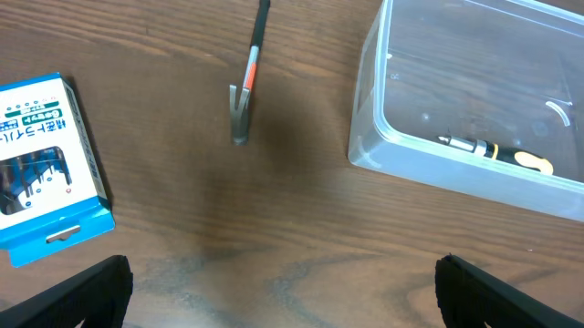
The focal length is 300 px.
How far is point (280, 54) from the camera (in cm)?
33.2
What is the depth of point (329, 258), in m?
0.27
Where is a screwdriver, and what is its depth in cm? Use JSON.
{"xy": [512, 155], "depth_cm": 31.2}
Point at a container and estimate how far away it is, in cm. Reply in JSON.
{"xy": [471, 67], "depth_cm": 37.2}
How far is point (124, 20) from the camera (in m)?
0.31
